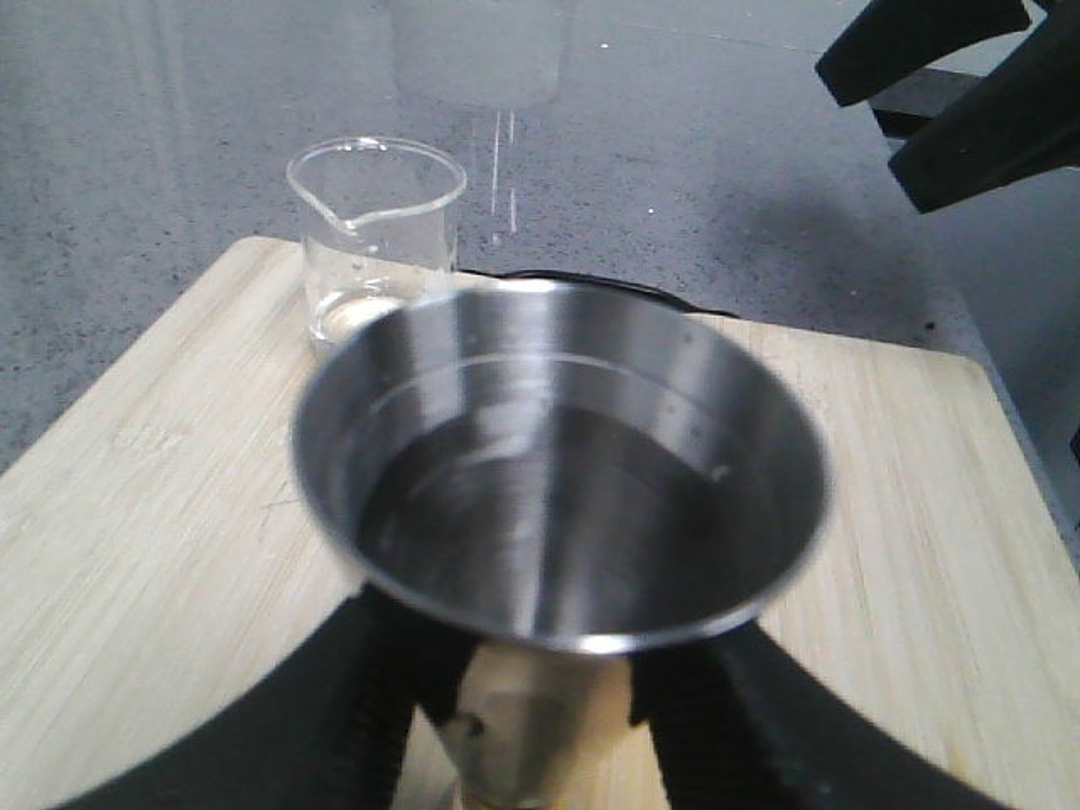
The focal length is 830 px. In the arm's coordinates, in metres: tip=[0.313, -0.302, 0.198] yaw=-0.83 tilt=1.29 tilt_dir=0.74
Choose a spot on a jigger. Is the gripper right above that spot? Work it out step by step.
Jigger: pixel (576, 485)
Going straight down, the gripper lands at: (538, 607)
Offset right in the image ≈ 0.003 m
Offset up in the image ≈ 0.002 m
Image right, in the arm's axes = (cos(yaw), sin(yaw)) = (cos(-0.83), sin(-0.83)) = (0.675, -0.738)
Image up, in the arm's axes = (-sin(yaw), cos(yaw)) = (0.738, 0.675)
Move = offset right · image right + offset up · image up = 0.003 · (0.675, -0.738) + 0.002 · (0.738, 0.675) = (0.004, -0.001) m
Goal = tip + move = (0.313, -0.302) + (0.004, -0.001) = (0.317, -0.303) m
Distance to move = √(0.004² + (-0.001)²) = 0.004 m
Lined up (within 0.02 m)? 0.004 < 0.02, so yes
